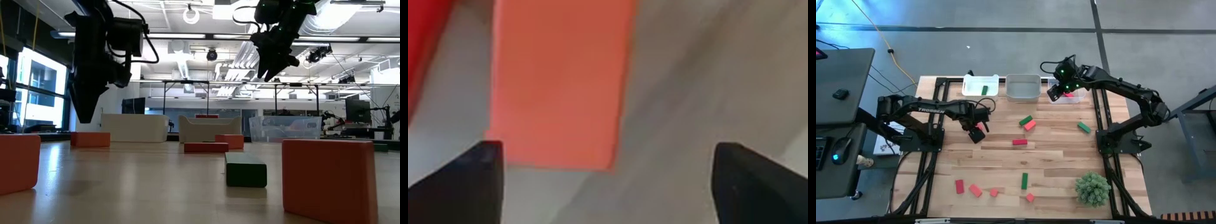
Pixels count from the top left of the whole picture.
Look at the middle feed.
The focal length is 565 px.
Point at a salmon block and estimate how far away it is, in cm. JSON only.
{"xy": [565, 28], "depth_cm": 11.7}
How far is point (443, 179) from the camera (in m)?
0.085
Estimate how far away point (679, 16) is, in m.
0.140
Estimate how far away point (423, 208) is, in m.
0.075
